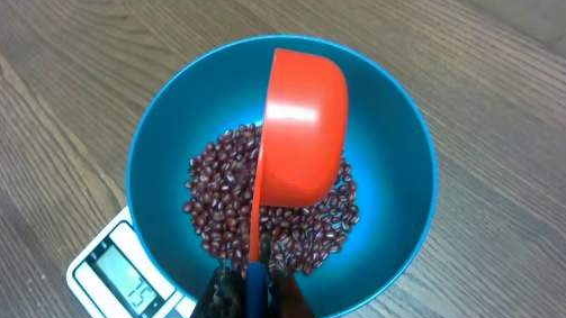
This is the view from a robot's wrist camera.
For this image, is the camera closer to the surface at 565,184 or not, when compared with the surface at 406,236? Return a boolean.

false

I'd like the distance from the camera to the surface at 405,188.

I'd say 0.218 m.

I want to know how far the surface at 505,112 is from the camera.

0.329 m or so.

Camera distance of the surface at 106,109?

The surface at 106,109 sits about 0.331 m away.

